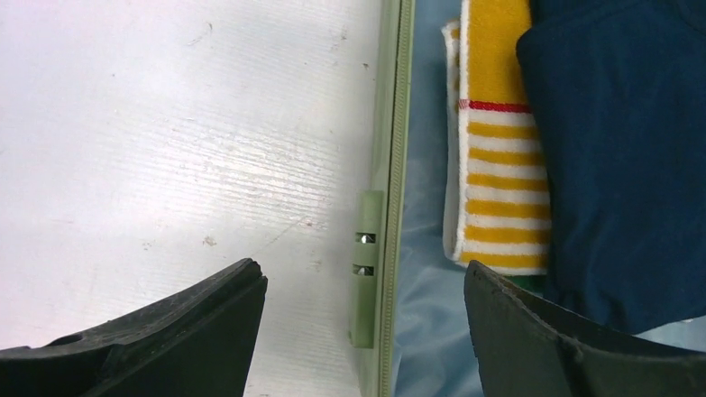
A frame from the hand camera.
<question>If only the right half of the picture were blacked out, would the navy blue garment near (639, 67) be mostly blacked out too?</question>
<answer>yes</answer>
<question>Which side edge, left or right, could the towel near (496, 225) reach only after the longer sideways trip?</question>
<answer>left</answer>
